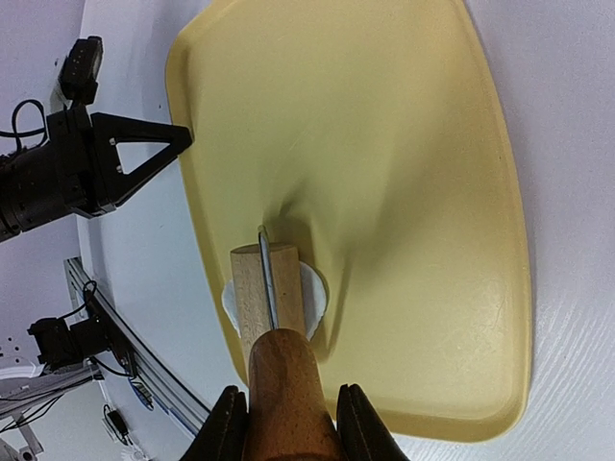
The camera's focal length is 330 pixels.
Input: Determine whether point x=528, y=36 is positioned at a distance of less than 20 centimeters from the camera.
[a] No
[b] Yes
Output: [b] Yes
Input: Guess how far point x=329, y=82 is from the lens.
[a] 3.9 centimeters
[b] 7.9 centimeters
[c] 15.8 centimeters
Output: [c] 15.8 centimeters
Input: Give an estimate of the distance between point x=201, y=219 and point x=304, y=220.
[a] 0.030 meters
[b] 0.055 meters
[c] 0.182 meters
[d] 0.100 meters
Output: [d] 0.100 meters
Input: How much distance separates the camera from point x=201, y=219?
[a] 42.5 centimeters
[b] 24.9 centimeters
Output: [b] 24.9 centimeters
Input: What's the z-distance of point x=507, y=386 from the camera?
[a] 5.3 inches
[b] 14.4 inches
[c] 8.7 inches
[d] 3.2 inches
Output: [a] 5.3 inches
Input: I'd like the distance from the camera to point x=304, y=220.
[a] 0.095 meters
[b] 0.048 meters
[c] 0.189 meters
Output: [c] 0.189 meters
